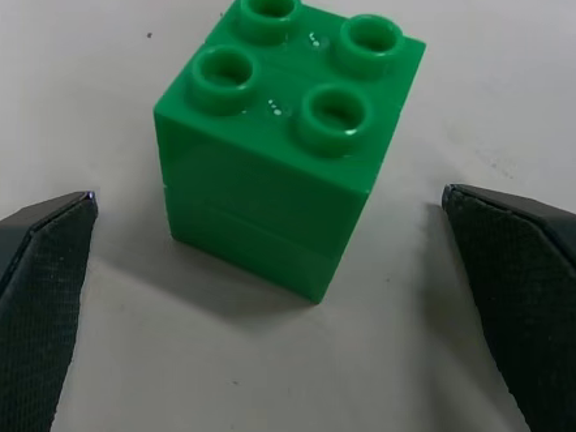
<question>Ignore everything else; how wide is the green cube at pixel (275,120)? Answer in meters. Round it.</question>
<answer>0.03 meters.</answer>
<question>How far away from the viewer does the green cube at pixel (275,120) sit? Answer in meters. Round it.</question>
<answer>0.07 meters.</answer>
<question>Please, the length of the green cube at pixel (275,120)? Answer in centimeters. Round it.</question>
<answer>5 centimeters.</answer>
